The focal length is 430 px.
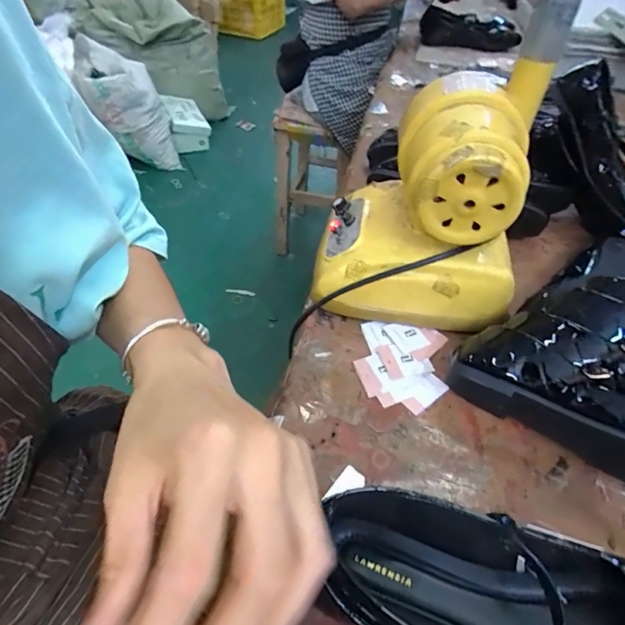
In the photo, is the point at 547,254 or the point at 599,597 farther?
the point at 547,254

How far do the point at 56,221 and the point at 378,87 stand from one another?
0.893 m

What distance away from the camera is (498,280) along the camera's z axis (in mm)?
419

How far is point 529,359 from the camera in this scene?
0.360 metres

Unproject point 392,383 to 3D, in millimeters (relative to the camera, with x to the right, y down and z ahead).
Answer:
(78, 69, 418)

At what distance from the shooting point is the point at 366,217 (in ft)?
1.583

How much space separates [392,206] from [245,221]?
4.779 ft

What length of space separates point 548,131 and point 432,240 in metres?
0.301

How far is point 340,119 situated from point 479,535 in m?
1.108

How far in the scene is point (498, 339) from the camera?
37.9 cm

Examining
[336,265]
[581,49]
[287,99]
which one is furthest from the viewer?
[287,99]

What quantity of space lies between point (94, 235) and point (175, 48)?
2352mm

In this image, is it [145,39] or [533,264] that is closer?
[533,264]

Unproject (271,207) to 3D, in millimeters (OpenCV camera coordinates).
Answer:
(-173, -450, 1847)

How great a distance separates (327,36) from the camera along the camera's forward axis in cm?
108.2

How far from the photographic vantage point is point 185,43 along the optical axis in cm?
215.7

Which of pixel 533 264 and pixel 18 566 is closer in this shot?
pixel 18 566

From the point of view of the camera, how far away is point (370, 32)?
1.104 m

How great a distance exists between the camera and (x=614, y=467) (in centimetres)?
34.8

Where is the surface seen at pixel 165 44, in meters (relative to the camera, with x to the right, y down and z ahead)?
(-0.730, -1.335, 2.139)

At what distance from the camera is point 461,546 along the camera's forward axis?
0.278m

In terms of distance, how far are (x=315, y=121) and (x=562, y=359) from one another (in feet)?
3.618

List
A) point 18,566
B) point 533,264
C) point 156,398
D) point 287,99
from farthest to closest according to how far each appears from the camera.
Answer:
point 287,99 > point 533,264 > point 18,566 > point 156,398
